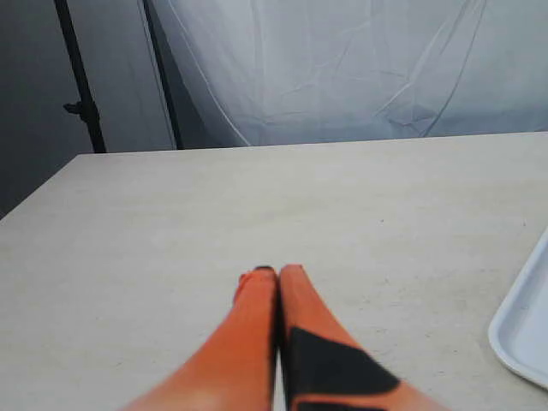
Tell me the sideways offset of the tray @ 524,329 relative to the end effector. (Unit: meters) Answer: 0.204 to the right
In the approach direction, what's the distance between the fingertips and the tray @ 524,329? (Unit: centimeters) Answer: 18.4
